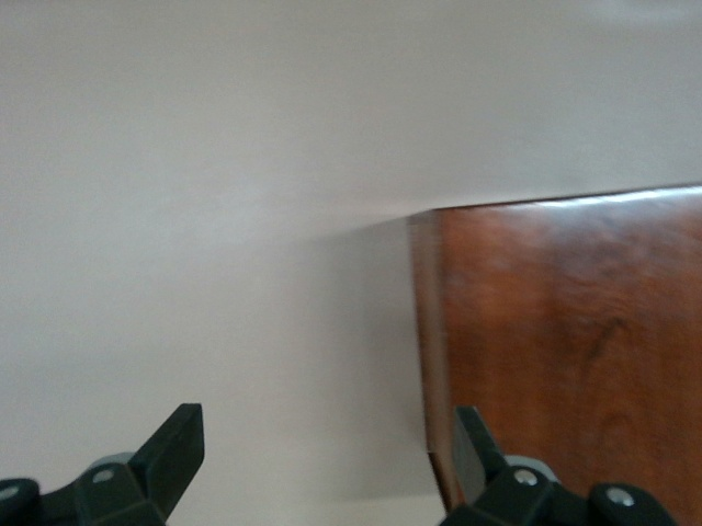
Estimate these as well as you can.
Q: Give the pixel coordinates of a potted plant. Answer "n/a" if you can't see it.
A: n/a
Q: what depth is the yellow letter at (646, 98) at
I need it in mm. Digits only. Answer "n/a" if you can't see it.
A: n/a
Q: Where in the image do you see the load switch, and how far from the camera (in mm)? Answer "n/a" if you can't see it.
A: n/a
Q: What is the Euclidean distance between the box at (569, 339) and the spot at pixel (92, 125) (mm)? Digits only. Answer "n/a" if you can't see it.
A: 646
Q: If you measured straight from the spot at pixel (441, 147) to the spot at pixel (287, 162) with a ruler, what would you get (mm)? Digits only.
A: 211
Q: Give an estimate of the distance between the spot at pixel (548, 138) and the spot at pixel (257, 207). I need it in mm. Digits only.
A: 410
